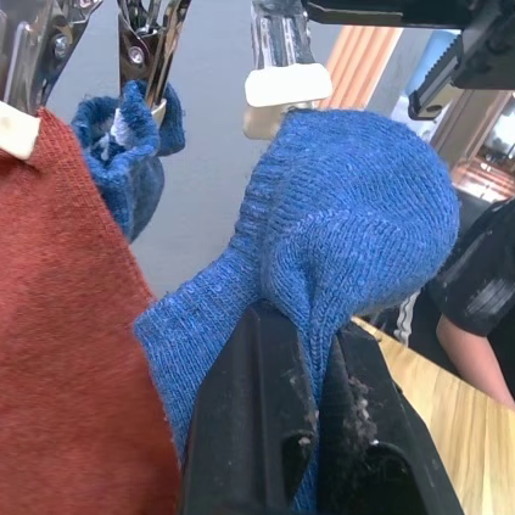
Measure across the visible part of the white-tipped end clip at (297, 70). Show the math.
Actual span: about 1.9 cm
Opposite edges: (251, 70), (326, 70)
Span in pixels = 326 - 251 = 75 px
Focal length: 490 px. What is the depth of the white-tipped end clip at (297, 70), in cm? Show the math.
Depth = focal length * actual span / span in pixels = 490 * 1.9 / 75 = 12.4 cm
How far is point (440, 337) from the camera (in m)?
0.87
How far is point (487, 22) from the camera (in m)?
0.13
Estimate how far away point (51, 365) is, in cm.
12.3
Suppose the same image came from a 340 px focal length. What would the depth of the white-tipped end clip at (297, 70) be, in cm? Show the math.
Depth = focal length * actual span / span in pixels = 340 * 1.9 / 75 = 8.6 cm
